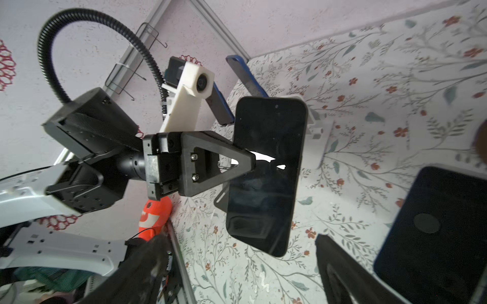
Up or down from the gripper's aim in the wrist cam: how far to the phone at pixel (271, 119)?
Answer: 37mm up relative to the gripper axis.
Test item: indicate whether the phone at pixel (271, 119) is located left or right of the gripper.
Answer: That's right.
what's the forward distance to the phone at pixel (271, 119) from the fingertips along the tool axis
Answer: 93mm from the fingertips.
